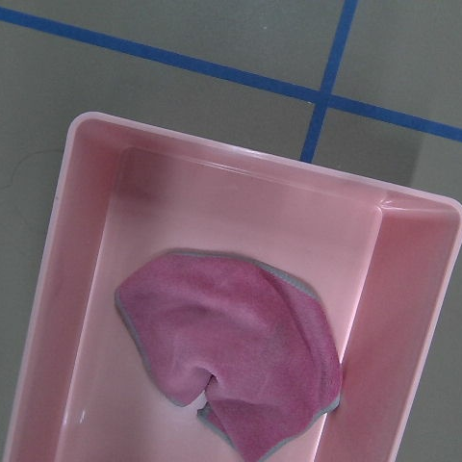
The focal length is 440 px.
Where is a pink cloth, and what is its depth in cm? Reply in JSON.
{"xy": [231, 356], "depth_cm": 31.0}
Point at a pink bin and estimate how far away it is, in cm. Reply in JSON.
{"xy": [87, 289], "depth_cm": 36.8}
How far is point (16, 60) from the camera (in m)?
0.355
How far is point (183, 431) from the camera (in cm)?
38.8
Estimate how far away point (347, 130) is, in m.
0.362
